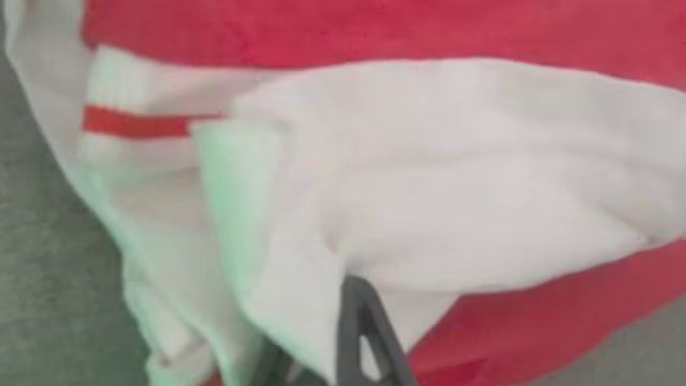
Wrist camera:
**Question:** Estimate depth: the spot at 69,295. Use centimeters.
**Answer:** Estimated at 12.0 cm.

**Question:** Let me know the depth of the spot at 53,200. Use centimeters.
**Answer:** Around 12.4 cm.

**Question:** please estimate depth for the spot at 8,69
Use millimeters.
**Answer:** Around 127 mm.

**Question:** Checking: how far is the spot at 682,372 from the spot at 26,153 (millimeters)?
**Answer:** I get 245 mm.

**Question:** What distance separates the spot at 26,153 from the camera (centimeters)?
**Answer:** Approximately 12.3 cm.

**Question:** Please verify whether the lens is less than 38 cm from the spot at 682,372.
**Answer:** Yes.

